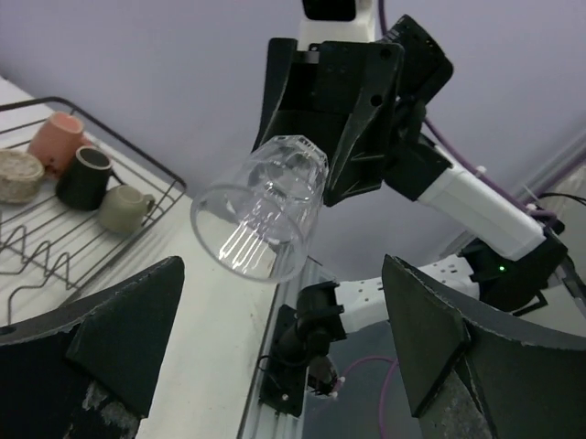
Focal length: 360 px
Question: Relative to the pink mug located at (56, 142), is the camera's pointing error a leftward one?
Answer: no

Question: Would the centre of the photo get closer to the dish rack located at (56, 249) if the dish rack located at (56, 249) were nudged slightly leftward?
Answer: no

